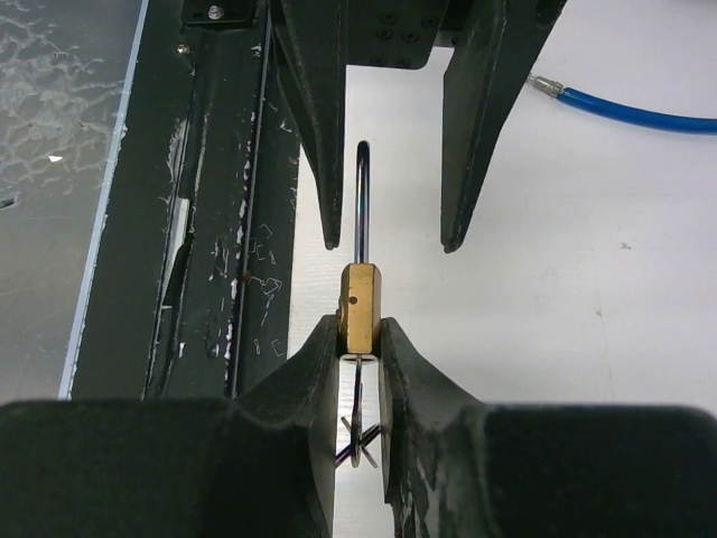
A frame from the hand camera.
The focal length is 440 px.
How far does the camera sit from the point at (318, 434)? Roughly is fine. -> 3 inches
Give me the depth of the point at (91, 339). Roughly is fine. -> 13 inches
How much distance separates the camera from the point at (43, 72)? Roughly is fine. -> 17 inches
ok so the point at (376, 72) and the point at (110, 311), which one is further away from the camera in this shot -> the point at (376, 72)
How far away does the point at (312, 214) sit from the point where this was shot? Roughly is fine. -> 14 inches
How far back from the lens is the point at (52, 258)? Roughly is fine. -> 14 inches
